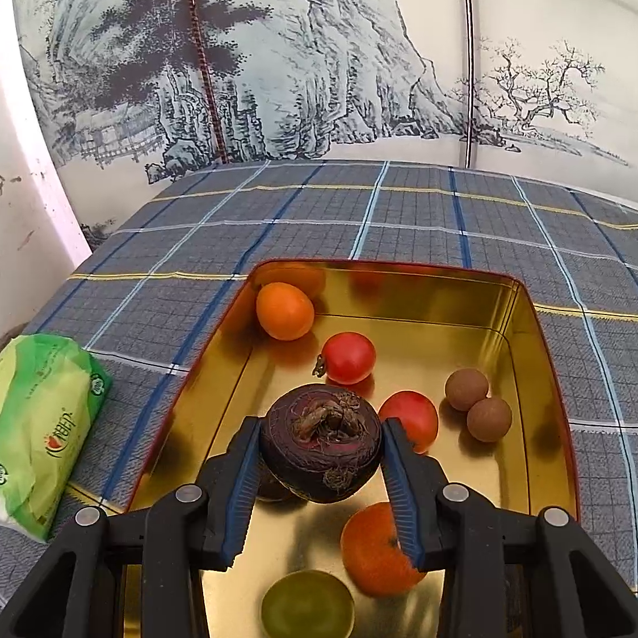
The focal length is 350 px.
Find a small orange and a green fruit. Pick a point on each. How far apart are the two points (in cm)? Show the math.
Small orange: at (285, 314), depth ≈ 22.0 cm
Green fruit: at (307, 608), depth ≈ 9.7 cm
Gap across the image ≈ 11.3 cm
Depth gap = 22.0 − 9.7 = 12.3 cm
Straight-line distance = √(gap across the image² + depth gap²) = √(11.3² + 12.3²) = 16.7 cm
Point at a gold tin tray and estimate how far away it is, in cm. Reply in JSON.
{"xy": [431, 322], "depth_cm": 23.7}
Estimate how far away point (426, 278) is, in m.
0.212
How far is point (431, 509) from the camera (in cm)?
7.0
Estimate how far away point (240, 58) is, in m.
0.480
